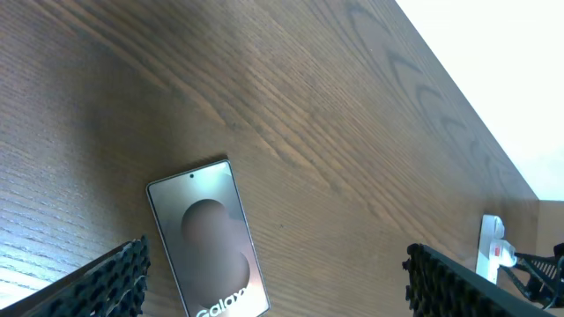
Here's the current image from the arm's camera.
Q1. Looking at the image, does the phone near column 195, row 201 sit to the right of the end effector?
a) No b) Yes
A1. a

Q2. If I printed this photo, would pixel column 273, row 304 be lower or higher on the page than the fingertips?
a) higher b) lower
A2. b

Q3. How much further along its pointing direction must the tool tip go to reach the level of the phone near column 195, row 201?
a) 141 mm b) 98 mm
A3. a

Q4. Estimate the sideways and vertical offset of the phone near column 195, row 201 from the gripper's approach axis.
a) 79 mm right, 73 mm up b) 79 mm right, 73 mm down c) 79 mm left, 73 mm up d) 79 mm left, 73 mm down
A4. d

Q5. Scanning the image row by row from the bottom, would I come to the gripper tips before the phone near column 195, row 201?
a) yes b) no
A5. a

